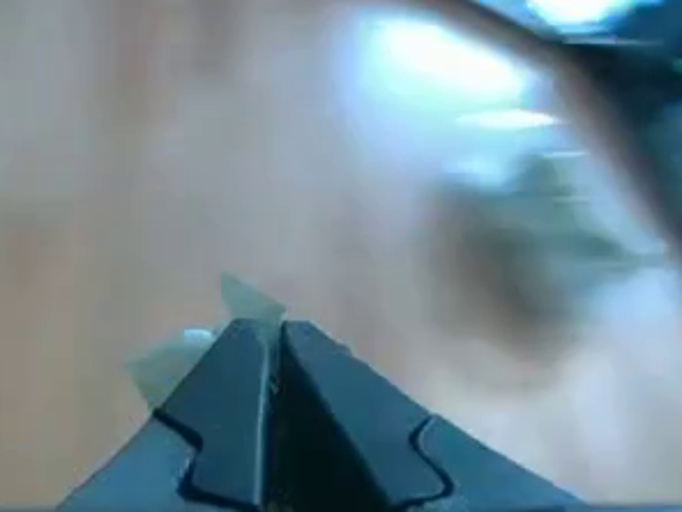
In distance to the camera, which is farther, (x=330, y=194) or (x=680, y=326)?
(x=680, y=326)

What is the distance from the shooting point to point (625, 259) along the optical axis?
1.452 feet

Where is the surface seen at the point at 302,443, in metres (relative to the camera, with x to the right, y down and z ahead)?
(-0.005, 0.023, 0.092)

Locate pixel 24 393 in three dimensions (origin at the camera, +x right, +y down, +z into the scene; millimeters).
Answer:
(-104, 45, 234)

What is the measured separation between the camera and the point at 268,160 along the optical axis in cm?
39.2

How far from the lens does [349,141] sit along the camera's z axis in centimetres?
45.1

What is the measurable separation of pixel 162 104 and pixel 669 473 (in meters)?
0.326

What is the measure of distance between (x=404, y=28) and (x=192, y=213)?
34.1 centimetres

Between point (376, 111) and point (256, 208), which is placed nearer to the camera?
point (256, 208)

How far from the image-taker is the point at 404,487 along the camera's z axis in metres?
0.065

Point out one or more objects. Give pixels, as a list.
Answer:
- sachet (171, 367)

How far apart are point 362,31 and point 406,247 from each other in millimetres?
220

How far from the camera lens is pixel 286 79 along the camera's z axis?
45.4cm

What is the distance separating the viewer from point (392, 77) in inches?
21.27

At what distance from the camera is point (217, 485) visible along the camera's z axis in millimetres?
62

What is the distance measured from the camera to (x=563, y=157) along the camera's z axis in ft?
1.565

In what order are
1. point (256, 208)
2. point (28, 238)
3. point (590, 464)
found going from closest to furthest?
point (28, 238) < point (256, 208) < point (590, 464)

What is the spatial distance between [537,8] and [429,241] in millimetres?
453
